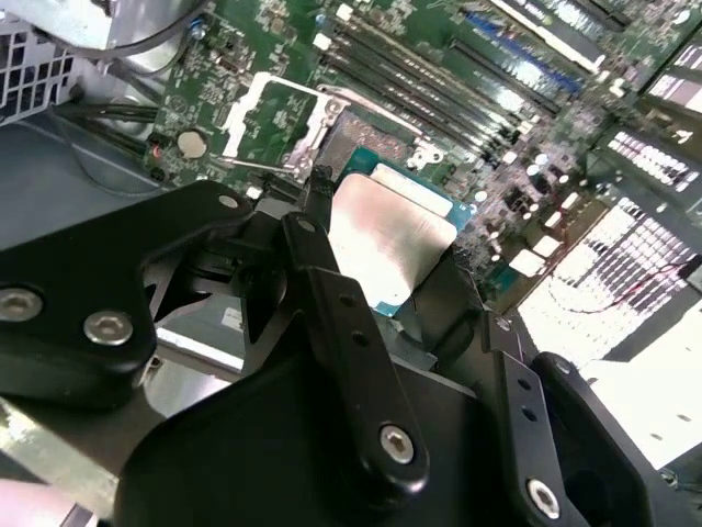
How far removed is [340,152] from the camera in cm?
31.9

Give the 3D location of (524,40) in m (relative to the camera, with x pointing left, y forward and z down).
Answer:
(-0.091, 0.224, -0.115)

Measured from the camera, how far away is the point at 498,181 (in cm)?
33.1

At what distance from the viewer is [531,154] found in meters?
0.32

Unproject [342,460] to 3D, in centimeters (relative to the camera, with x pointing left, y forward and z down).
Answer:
(0.1, 6.2, 2.8)

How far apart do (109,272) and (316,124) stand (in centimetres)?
25.1

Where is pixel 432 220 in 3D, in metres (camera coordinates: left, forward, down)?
(-0.027, 0.140, -0.013)

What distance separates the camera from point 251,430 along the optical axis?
63 mm

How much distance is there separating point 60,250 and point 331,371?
48 millimetres

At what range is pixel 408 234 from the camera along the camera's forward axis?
14.3 centimetres

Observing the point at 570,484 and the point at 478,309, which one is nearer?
the point at 570,484

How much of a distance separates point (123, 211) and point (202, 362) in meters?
0.16

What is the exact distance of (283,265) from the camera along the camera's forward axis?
3.92 inches

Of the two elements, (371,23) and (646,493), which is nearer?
(646,493)

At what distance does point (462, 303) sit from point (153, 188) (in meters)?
0.27

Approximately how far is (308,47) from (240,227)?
225mm

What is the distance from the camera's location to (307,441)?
0.07 metres

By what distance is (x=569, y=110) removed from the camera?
0.30 meters

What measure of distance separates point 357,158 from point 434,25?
0.20 metres

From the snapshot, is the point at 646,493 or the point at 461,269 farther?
the point at 461,269

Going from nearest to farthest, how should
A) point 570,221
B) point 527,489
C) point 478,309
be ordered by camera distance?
point 527,489 → point 478,309 → point 570,221

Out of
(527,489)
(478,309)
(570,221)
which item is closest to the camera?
(527,489)

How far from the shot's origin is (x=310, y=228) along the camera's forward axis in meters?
0.11
